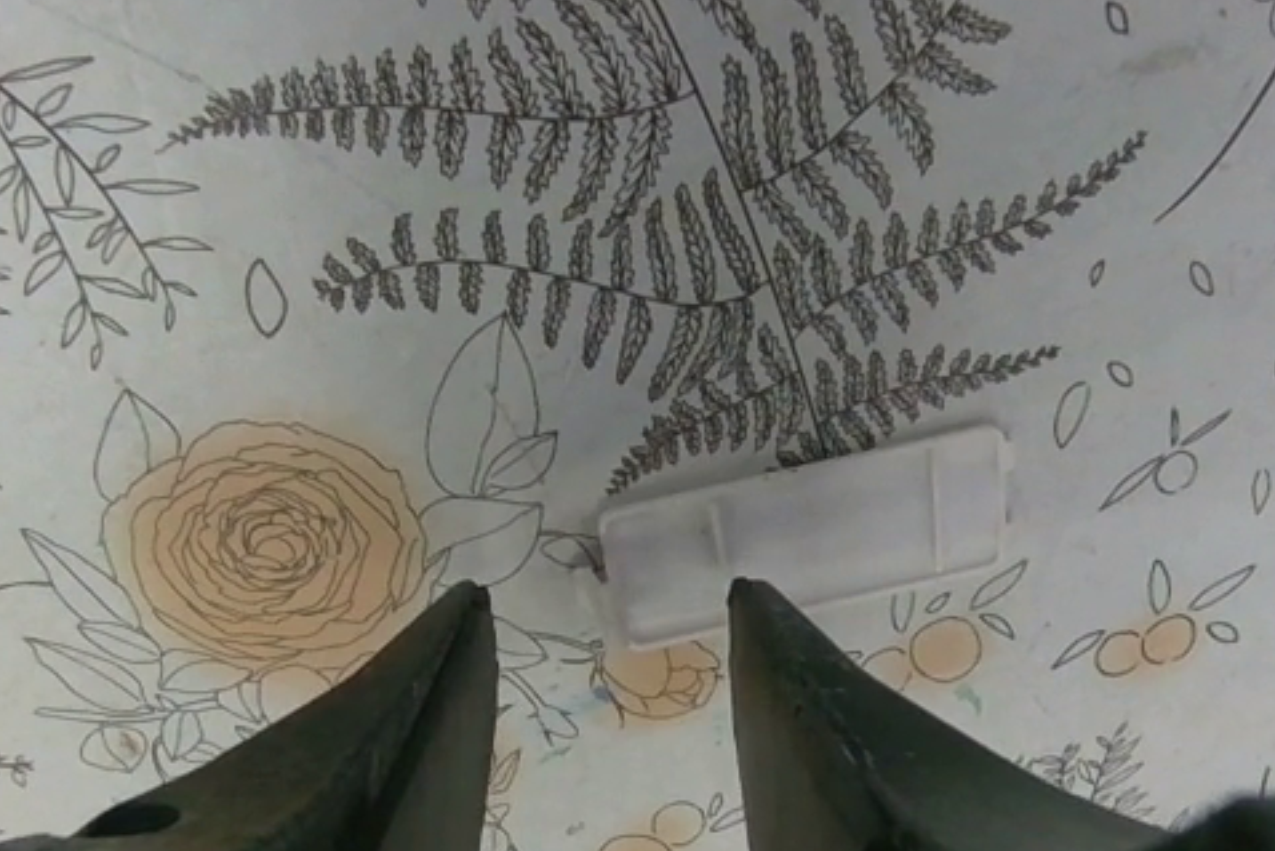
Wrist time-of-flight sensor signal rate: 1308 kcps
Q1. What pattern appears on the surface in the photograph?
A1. The surface bears a botanical pattern of outlined ferns, leaves, flowers and berries.

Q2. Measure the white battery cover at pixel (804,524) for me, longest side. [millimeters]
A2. 56

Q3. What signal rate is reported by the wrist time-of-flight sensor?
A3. 1308 kcps

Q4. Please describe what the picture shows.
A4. Two dark gripper fingers are positioned near a flat, pale plastic piece lying on a light surface decorated with line drawings of ferns, leaves and orange-tinted flowers.

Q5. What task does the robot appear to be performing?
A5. Picking up a white plastic piece

